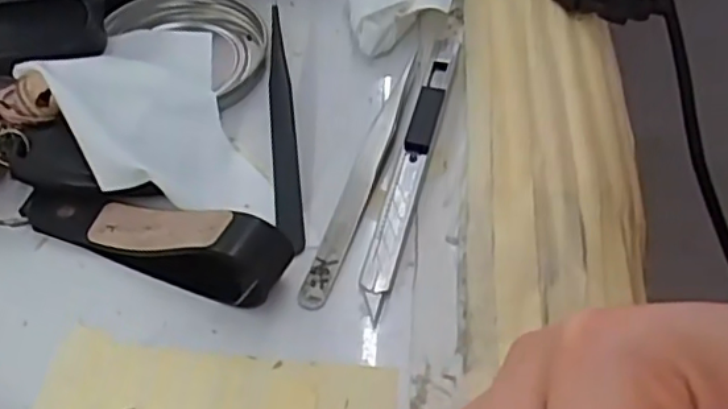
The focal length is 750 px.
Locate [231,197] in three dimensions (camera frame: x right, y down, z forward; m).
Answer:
(-0.050, -0.003, 0.278)

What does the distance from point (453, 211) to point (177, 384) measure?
115 mm

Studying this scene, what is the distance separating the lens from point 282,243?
0.807ft

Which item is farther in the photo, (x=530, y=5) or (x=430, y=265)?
(x=530, y=5)

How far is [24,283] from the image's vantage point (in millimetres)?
256

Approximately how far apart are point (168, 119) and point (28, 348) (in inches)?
4.00

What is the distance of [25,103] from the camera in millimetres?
273

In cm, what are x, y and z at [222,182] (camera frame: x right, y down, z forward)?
(-5.4, -0.8, 28.1)

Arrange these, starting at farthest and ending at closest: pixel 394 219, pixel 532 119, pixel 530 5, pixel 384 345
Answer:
pixel 530 5
pixel 532 119
pixel 394 219
pixel 384 345

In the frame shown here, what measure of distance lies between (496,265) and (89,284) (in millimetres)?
142

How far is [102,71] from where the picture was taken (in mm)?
295

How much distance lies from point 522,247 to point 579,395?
0.123 meters

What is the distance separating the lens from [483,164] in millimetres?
289

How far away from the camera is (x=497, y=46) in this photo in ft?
1.101

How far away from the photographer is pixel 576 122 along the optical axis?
30.3 cm

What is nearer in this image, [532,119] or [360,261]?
[360,261]

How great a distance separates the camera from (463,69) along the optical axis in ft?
1.057

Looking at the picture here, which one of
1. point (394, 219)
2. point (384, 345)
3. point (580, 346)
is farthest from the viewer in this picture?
point (394, 219)

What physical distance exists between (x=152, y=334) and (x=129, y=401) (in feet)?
0.078

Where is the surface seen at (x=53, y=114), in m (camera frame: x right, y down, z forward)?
(-0.118, -0.034, 0.275)

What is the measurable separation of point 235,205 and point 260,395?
0.250 ft

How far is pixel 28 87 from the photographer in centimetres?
27.3

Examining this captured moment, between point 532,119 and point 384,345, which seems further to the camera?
point 532,119
